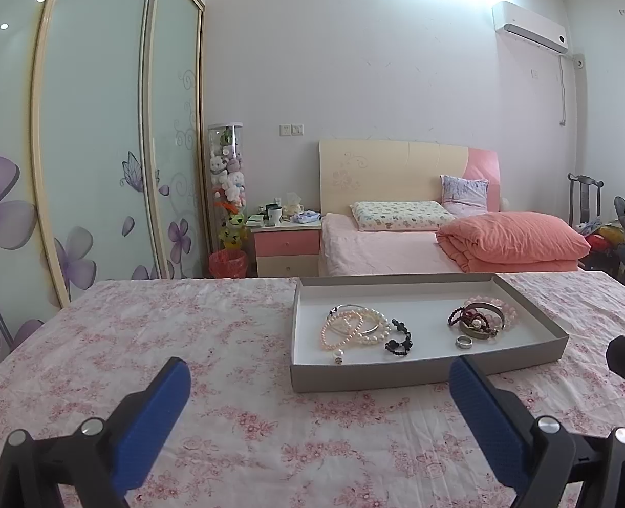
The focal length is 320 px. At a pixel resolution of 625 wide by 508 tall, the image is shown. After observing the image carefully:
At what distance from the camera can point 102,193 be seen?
1.068 metres

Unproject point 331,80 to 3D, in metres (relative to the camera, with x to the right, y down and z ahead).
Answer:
(0.133, -1.304, 2.107)

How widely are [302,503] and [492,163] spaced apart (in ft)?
8.904

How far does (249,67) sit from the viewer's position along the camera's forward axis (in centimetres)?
205.2

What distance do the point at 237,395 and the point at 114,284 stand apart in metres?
0.432

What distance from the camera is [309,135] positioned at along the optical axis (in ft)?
7.340

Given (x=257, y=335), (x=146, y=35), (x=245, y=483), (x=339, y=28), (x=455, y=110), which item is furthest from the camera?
(x=455, y=110)

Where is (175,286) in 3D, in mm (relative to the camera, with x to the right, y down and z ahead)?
(-248, 56, 532)

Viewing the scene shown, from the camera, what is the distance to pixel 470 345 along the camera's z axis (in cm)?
33.3

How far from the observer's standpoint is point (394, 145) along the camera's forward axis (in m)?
2.212

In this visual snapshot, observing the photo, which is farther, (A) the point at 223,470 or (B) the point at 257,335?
(B) the point at 257,335

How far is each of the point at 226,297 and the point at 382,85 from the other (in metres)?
2.226

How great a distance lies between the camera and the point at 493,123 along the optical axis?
2196 mm

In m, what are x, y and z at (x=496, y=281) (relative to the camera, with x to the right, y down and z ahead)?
(0.303, 0.042, 0.455)

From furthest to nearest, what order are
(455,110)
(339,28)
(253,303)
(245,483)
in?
(455,110), (339,28), (253,303), (245,483)

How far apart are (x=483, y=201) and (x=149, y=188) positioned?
2.299m

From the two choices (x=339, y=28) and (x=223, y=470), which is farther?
(x=339, y=28)

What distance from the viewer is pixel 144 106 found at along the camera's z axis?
1.310 metres

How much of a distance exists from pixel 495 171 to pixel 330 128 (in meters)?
1.396

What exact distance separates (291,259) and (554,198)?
8.529ft

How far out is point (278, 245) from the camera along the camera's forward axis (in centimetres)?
211.9

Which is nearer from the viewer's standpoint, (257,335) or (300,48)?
(257,335)

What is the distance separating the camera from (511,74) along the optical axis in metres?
2.047
